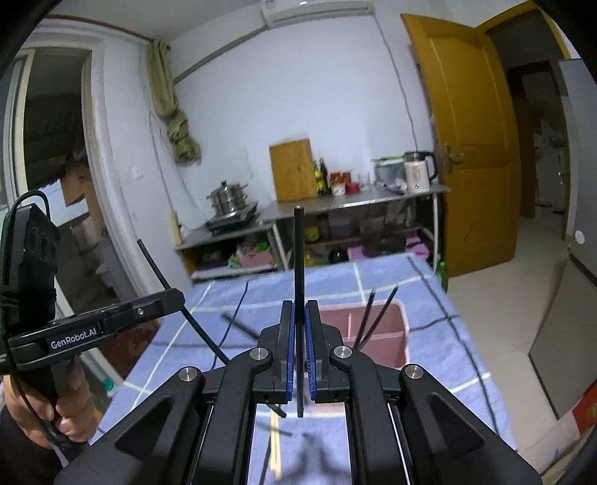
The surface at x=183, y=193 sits 62.8 inches from the camera.
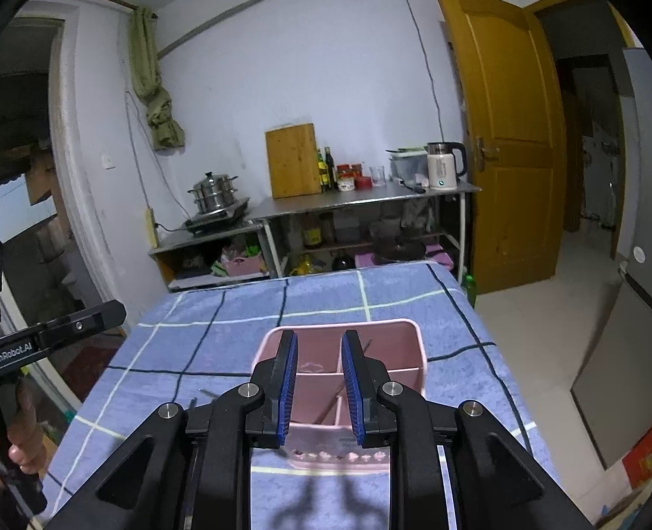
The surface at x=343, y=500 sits 7.6 inches from the camera.
